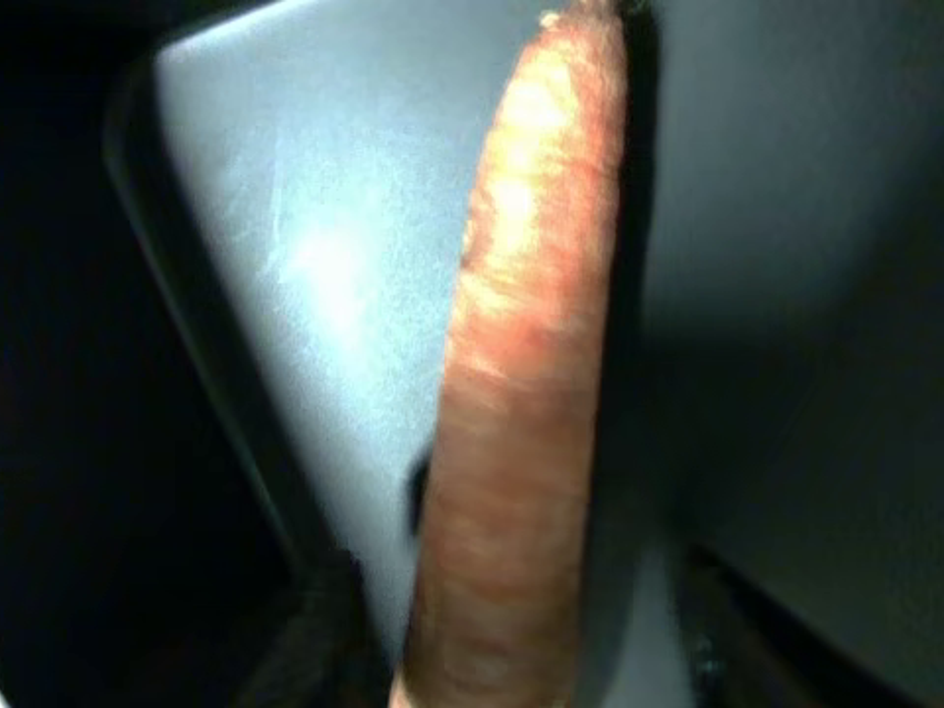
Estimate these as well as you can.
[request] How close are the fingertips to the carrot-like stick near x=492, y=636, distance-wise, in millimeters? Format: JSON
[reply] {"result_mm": 18}
